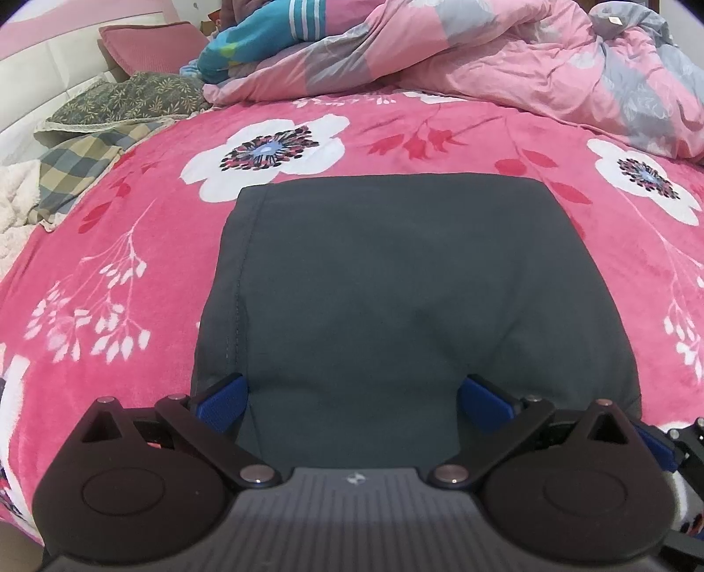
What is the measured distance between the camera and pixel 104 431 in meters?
0.067

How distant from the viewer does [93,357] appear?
188 mm

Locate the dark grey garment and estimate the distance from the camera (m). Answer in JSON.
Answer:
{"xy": [396, 282], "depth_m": 0.169}

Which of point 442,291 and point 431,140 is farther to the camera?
point 431,140

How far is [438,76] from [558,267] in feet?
1.933

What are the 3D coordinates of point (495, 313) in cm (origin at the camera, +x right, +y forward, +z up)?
(7.4, 15.9, -0.9)

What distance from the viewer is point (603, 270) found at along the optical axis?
0.706 feet

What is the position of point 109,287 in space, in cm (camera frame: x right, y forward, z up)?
(-23.0, 24.4, 0.9)

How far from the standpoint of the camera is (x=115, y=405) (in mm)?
74

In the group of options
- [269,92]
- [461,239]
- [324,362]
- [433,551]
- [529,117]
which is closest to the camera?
[433,551]

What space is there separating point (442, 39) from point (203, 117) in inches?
21.20

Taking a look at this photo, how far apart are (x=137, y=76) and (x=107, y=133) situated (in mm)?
206

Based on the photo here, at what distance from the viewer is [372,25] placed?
0.477 meters

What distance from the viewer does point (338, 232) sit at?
0.196 meters

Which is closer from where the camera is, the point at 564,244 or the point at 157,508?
the point at 157,508

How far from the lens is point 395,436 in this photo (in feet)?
0.438

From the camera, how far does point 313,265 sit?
7.06 inches

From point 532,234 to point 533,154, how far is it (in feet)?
0.863
